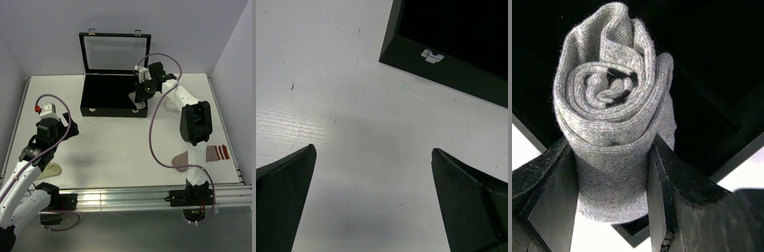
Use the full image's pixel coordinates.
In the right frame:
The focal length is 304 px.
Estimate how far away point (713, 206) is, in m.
0.04
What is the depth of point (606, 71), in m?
0.12
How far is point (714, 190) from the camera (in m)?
0.08
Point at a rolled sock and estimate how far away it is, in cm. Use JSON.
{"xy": [612, 116], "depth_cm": 10.6}
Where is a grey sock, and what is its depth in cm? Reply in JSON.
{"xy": [611, 91], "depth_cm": 11.1}
